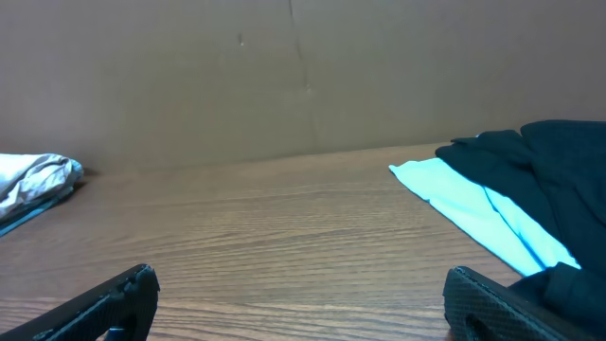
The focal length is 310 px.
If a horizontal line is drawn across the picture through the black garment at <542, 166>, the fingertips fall below it.
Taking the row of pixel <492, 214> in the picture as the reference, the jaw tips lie below it.
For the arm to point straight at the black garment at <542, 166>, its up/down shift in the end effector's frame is 3.5 in down.
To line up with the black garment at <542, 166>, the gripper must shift right.
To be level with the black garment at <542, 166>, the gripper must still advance 11.5 in.
